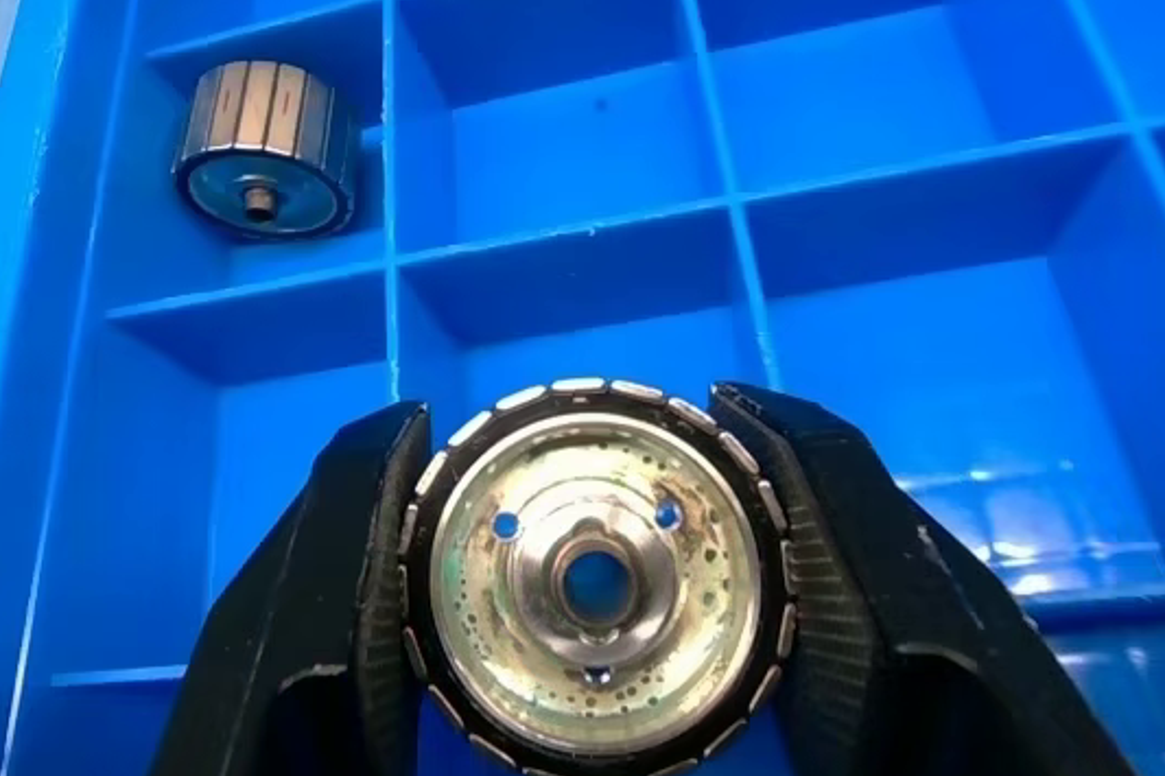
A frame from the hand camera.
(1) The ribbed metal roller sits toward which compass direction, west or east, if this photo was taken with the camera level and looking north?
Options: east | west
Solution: west
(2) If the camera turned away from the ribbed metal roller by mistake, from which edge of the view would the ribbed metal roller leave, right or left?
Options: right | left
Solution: left
